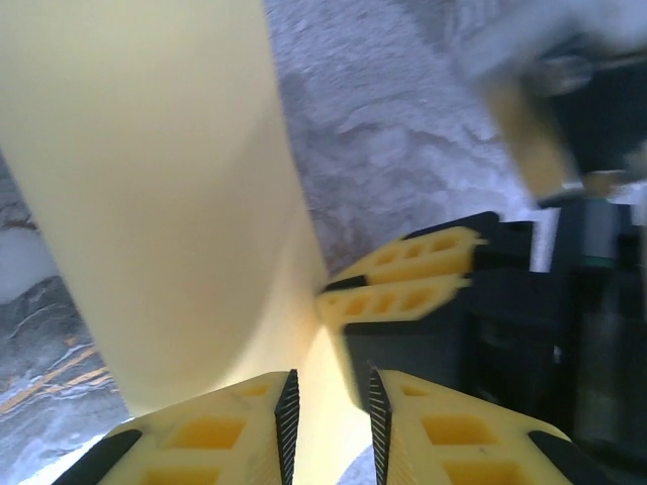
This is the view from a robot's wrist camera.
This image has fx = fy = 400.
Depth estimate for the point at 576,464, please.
Somewhere near 5.3 centimetres.

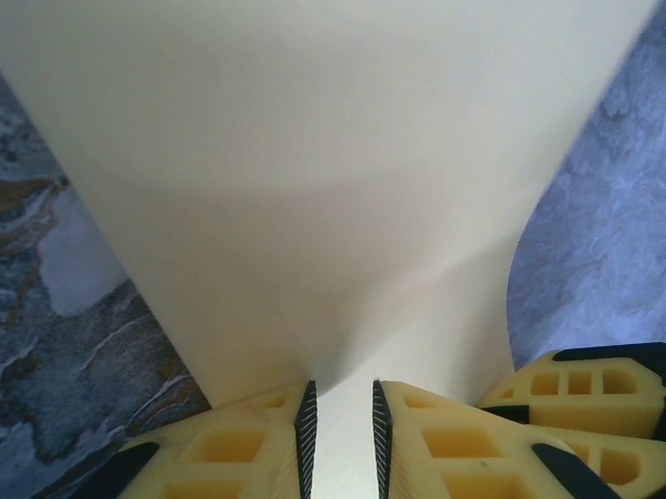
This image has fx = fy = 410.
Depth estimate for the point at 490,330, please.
Somewhere near 14.7 centimetres.

